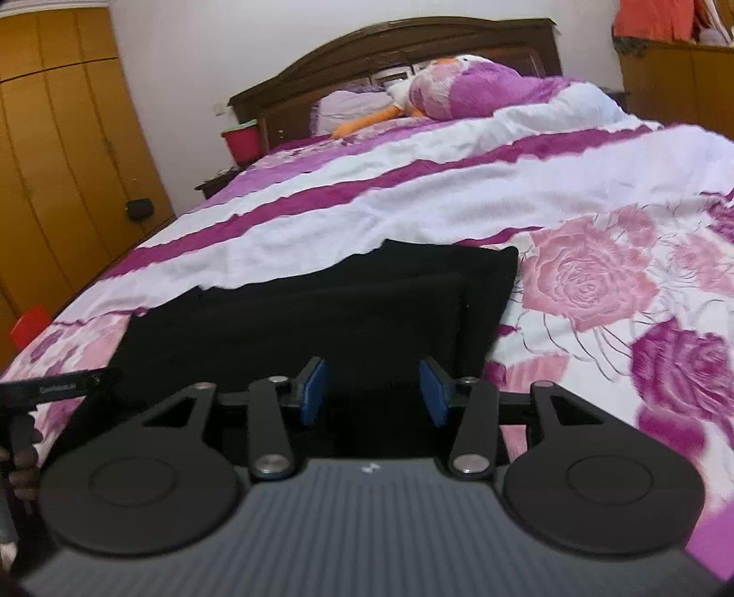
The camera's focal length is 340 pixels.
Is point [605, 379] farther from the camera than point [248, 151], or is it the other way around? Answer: point [248, 151]
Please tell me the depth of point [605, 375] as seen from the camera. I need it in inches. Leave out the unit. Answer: 5.8
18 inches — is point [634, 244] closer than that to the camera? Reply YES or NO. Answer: YES
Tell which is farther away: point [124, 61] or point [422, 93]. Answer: point [124, 61]
